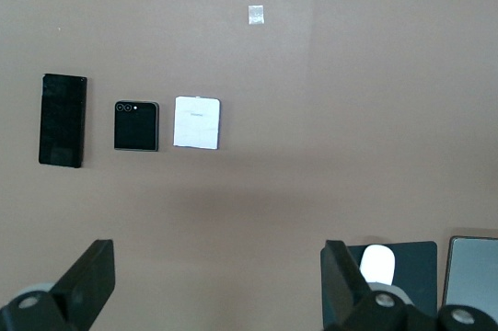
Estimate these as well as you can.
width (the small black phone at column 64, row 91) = 7.5 cm
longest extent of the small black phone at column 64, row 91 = 15.3 cm
